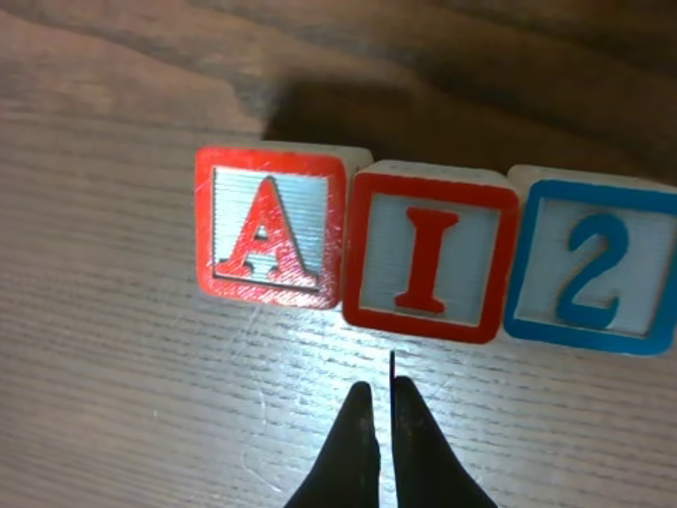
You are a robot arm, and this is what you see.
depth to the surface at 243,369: 0.13 meters.
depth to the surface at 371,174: 0.08 meters.
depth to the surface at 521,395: 0.12 meters.
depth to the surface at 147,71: 0.12 meters.
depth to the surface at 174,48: 0.11 meters.
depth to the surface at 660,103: 0.09 meters.
